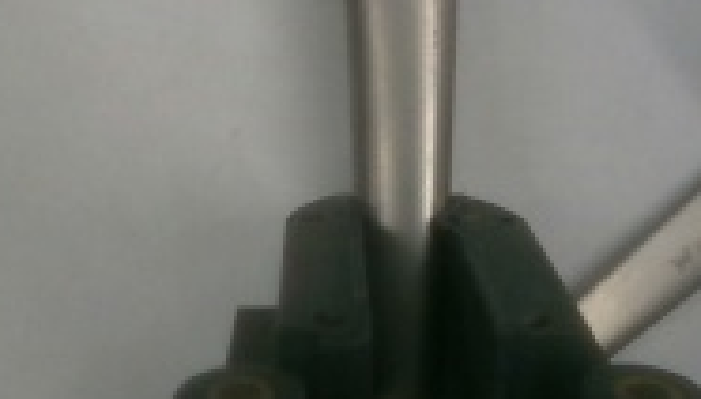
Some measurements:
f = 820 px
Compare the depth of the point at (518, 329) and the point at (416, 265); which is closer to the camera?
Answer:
the point at (518, 329)
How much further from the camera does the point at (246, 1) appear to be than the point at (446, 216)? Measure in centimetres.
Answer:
around 3.2 centimeters
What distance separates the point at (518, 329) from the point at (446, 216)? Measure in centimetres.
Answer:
around 2.3 centimeters
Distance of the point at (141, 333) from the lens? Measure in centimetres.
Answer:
around 12.3 centimeters
